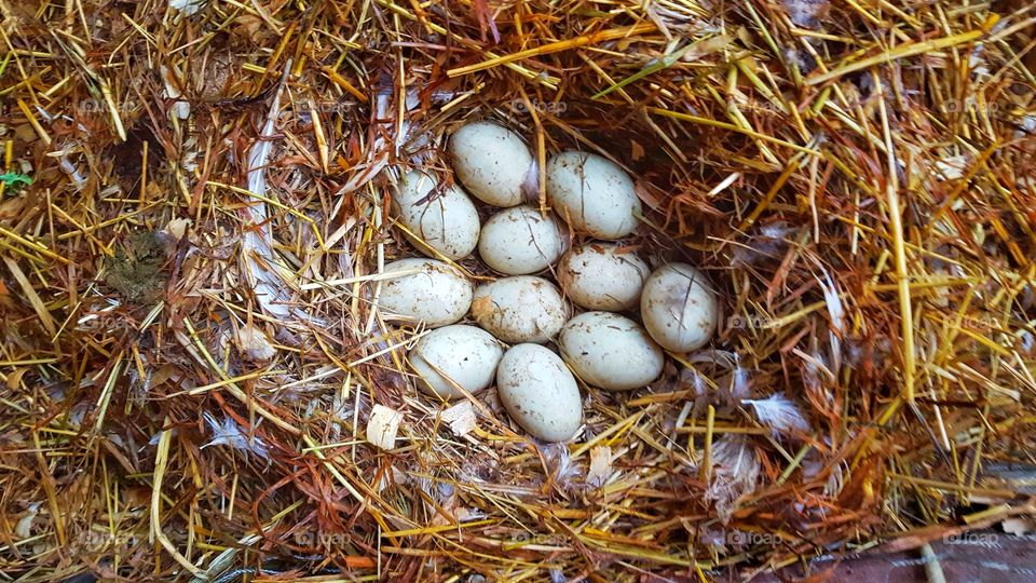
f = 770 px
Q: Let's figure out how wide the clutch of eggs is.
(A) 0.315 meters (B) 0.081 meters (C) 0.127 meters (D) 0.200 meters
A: D
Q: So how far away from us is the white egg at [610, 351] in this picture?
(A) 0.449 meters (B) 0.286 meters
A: A
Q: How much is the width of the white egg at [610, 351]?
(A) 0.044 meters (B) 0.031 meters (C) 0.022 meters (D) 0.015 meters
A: A
